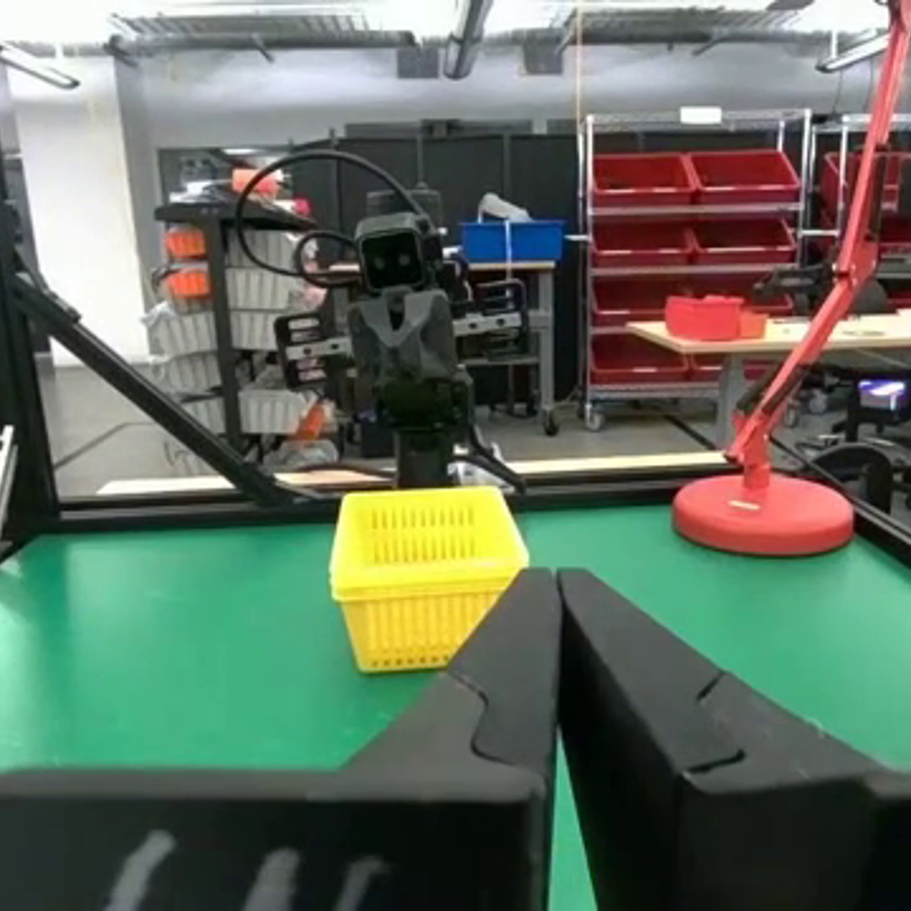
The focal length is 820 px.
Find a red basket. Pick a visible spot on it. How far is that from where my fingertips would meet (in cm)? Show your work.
Where the fingertips would meet: pixel (550, 600), depth ≈ 10.9 cm
Red basket: pixel (740, 178), depth ≈ 406.5 cm
Forward = object depth − fingertip depth = 406.5 − 10.9 = 395.6 cm
Right of the fingertips ≈ 133.2 cm
Down from the fingertips ≈ -142.2 cm
Total distance = √(forward² + right² + down²) = √(395.6² + 133.2² + (-142.2)²) = 441.0 cm
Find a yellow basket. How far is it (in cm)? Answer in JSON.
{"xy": [426, 573], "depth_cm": 45.7}
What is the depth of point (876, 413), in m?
3.468
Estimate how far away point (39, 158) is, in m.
4.703
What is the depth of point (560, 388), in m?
4.477
